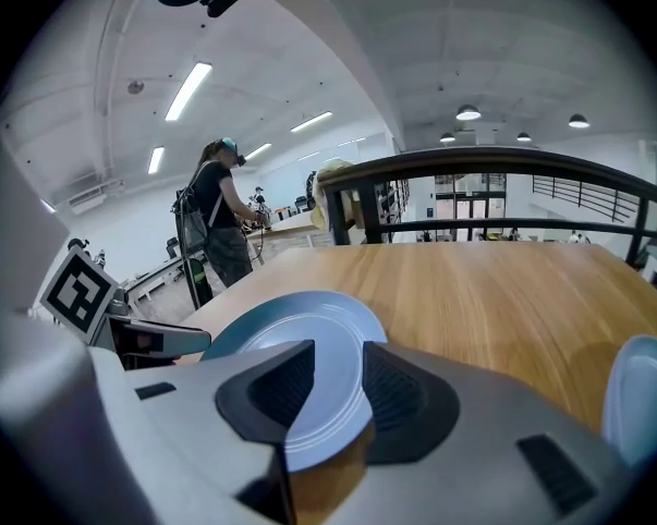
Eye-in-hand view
| distance to the spot at <348, 116> minus distance to the spot at <251, 341> | 3.3 m |
| dist the spot at <318, 399> to the spot at <434, 208> | 6.8 m |
| distance camera to the spot at <365, 295> | 0.3 m |
| farthest of the spot at <254, 151> and the spot at <318, 399> | the spot at <254, 151> |
| the spot at <256, 119> depth (from camera) | 3.5 m |
